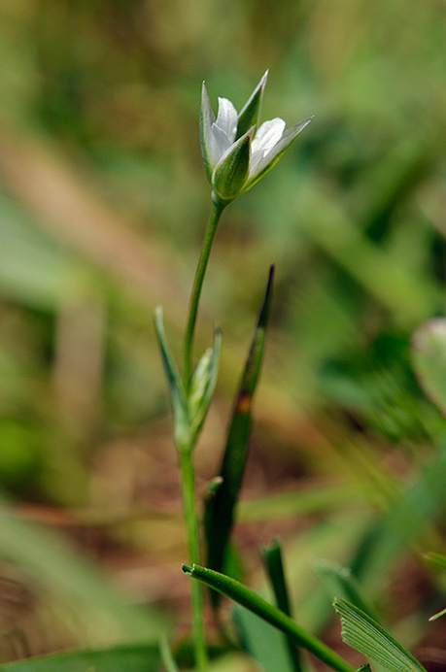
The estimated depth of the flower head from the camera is 5.5 cm.
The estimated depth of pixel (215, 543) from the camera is 6.5 cm.
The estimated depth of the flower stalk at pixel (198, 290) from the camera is 5.9 cm.
